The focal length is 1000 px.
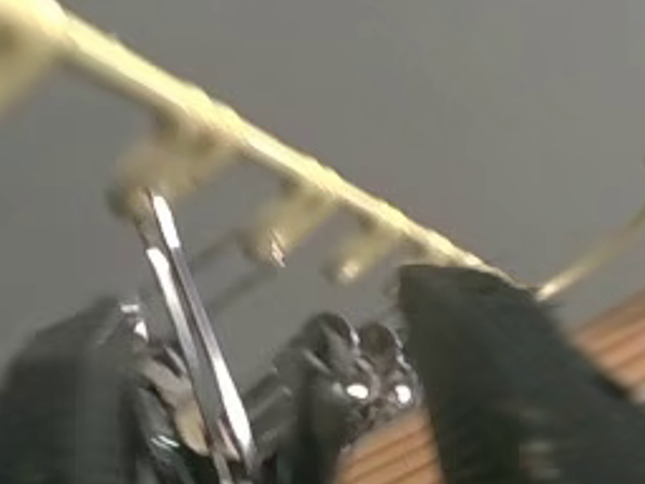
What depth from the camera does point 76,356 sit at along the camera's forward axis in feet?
0.295

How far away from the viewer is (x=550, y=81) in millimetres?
819

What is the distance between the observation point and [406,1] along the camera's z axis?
837mm

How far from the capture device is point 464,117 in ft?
2.721

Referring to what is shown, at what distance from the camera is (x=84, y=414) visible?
8.1 cm

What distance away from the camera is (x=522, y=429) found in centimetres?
7.8
